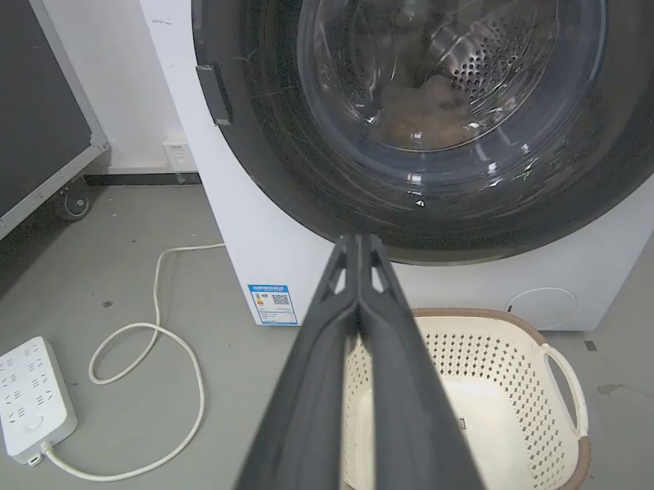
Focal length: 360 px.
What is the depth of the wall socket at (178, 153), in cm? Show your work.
True size ≈ 10.2 cm
Edge pixels: (172, 137), (186, 171)
Size in pixels = sqrt((186 - 172)^2 + (171 - 137)^2) = 37 px
Distance = focal length * true size / size in pixels = 360 * 10.2 / 37 = 99.2 cm
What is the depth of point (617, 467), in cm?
49.9
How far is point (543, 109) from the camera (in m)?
0.410
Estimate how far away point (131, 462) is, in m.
0.524
